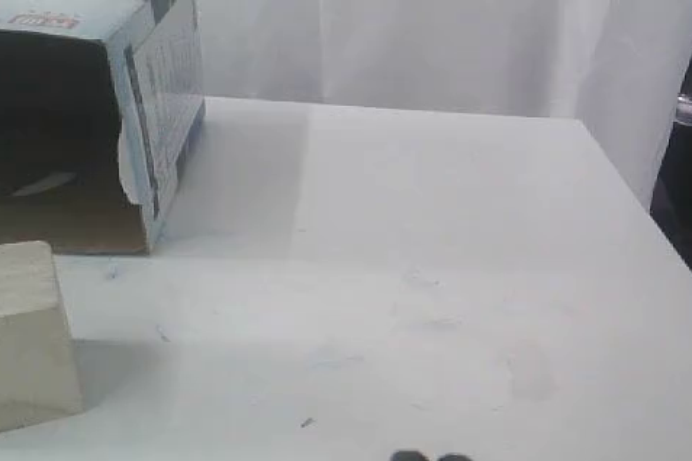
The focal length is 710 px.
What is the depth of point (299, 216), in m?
0.511
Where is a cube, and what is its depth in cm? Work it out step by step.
Position in the image: (16, 341)
Edge pixels: (3, 244), (27, 425)
Apparent span = √((27 - 3)² + (425 - 244)²) = 183 px
True span ≈ 8.5 cm
Depth = focal length · true span / apparent span = 710 · 8.5 / 183 = 33.0 cm
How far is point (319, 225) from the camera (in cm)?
50.5
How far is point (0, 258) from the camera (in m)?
0.329
